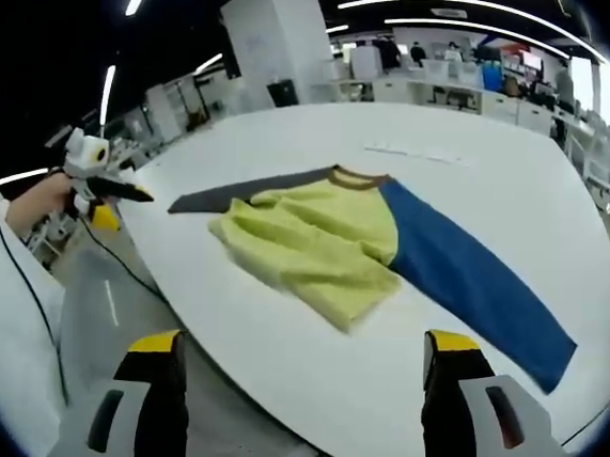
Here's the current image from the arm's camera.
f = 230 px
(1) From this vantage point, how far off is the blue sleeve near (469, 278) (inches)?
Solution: 8.8
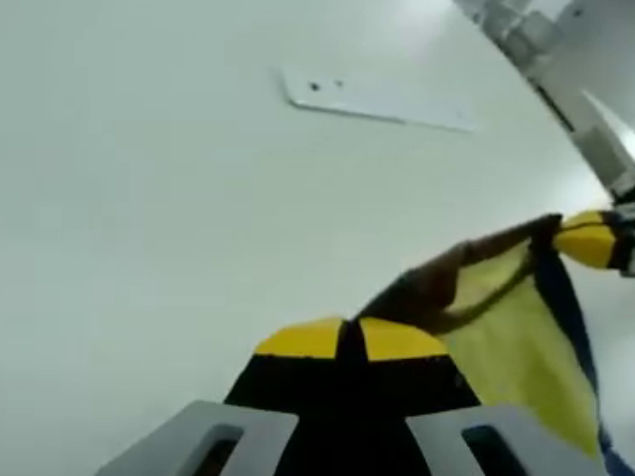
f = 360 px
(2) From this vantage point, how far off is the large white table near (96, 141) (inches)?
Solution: 7.1
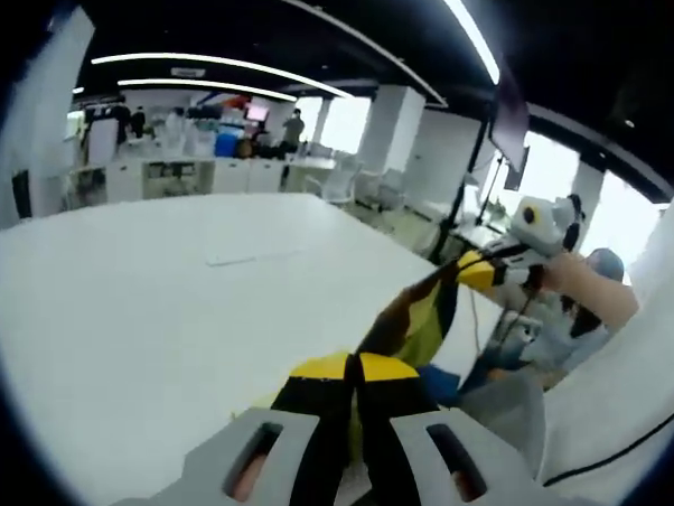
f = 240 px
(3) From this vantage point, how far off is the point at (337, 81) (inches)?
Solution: 172.1
